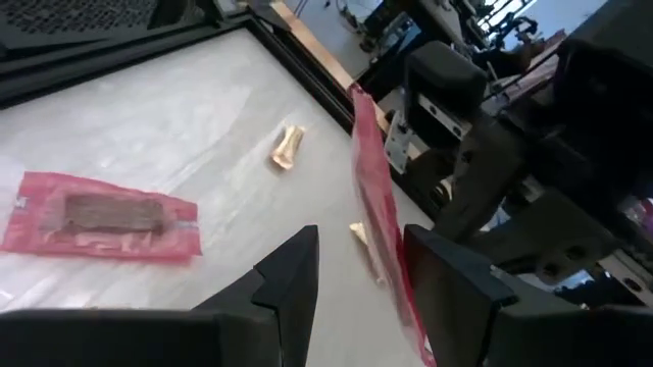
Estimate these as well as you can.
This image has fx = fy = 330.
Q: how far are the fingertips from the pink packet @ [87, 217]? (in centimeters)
20.2 cm
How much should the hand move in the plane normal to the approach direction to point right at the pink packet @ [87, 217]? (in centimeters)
17.1 cm left, 3.8 cm down
